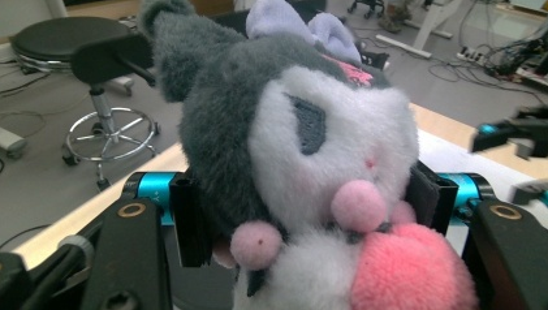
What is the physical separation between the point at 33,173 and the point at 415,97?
211.8 centimetres

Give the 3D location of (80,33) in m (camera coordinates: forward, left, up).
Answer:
(0.852, 0.589, 0.370)

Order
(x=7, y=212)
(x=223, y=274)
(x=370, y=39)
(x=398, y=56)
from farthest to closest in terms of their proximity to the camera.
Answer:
(x=370, y=39) > (x=398, y=56) > (x=7, y=212) > (x=223, y=274)

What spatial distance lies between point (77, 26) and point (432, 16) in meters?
2.453

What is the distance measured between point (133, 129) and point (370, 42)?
218.2 cm

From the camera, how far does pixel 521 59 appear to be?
2.213m

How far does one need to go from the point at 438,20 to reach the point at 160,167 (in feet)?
8.918

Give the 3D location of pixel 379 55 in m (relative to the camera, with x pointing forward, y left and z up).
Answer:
(1.852, -0.693, 0.656)

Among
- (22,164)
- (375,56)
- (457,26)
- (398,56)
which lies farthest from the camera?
(457,26)

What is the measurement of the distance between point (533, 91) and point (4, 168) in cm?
327.2

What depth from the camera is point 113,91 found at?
1482 mm

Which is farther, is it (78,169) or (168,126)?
(168,126)

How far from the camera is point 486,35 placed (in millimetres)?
2746

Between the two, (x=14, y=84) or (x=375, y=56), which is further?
(x=375, y=56)

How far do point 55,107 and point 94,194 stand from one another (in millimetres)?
642

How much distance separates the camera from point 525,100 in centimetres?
206.3

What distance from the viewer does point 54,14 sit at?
1.436 meters

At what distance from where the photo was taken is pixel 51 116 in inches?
51.60

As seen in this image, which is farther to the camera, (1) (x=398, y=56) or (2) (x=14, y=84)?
(1) (x=398, y=56)

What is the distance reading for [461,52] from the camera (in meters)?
2.462

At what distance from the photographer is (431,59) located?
2420 millimetres

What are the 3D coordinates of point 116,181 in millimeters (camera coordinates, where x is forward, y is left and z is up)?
(1065, 596, -101)

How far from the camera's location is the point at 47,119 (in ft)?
4.242
